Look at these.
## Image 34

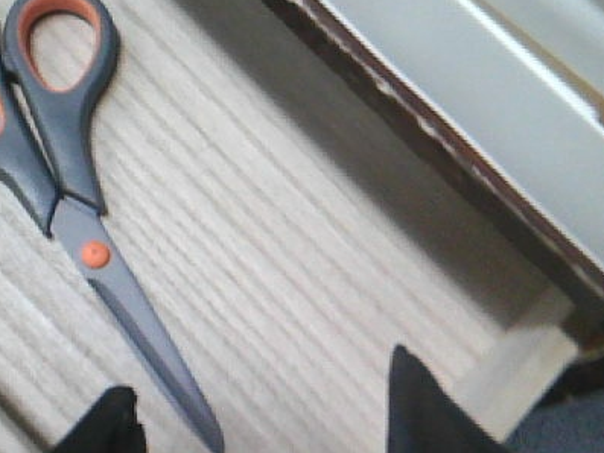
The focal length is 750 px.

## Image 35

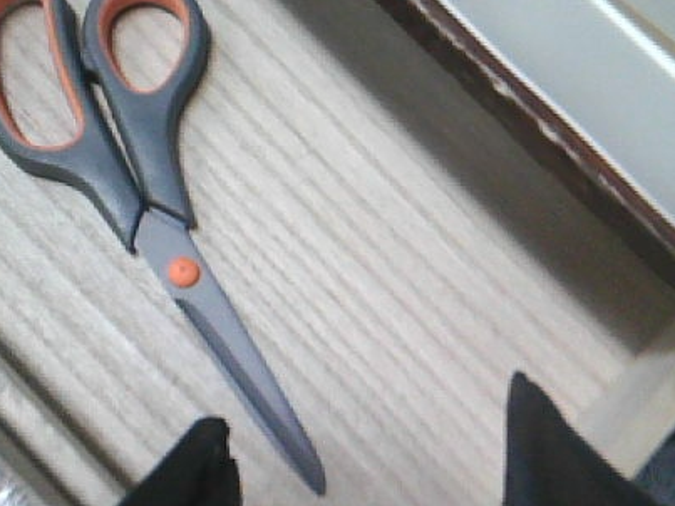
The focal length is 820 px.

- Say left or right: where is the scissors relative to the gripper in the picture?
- left
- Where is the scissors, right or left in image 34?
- left
